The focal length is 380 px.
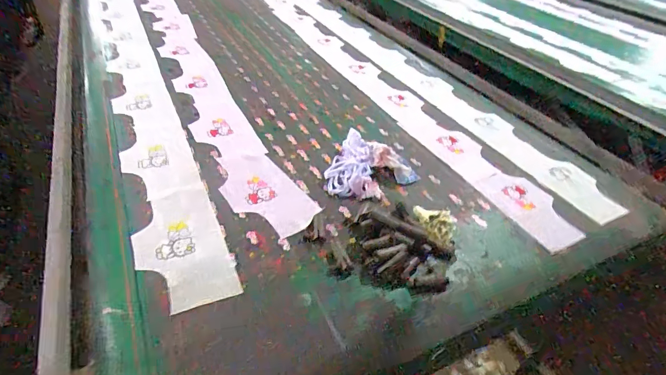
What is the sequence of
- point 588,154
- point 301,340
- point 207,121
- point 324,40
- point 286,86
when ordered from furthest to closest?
point 324,40, point 588,154, point 286,86, point 207,121, point 301,340

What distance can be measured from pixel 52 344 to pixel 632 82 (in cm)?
216.8

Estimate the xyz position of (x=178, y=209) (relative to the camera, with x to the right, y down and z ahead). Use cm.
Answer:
(-31.6, 4.5, 78.5)

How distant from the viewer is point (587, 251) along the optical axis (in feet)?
2.67

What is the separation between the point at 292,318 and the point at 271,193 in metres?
0.29

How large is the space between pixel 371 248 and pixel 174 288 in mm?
351

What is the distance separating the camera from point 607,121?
53.13 inches

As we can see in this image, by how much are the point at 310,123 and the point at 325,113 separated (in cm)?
15.6

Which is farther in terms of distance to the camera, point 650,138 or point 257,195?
point 650,138

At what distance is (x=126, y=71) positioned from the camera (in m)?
1.28

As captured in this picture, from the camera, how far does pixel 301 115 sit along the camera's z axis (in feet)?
3.79

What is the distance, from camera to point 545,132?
1.44 metres

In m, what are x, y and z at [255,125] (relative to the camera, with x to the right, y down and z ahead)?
(-0.206, -0.164, 1.020)

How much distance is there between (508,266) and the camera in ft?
2.42

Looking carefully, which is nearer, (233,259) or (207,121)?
(233,259)

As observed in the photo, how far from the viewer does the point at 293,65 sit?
4.619 feet

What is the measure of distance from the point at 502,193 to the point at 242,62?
995mm

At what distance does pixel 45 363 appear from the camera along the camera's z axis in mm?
550

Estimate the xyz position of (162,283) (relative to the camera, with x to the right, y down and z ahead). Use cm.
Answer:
(-29.2, 16.3, 65.4)

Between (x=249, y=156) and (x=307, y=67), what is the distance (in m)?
0.61

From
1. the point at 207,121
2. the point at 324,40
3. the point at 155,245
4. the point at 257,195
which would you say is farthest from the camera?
the point at 324,40

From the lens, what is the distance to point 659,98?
5.232 ft

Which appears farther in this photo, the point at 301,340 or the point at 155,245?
the point at 155,245
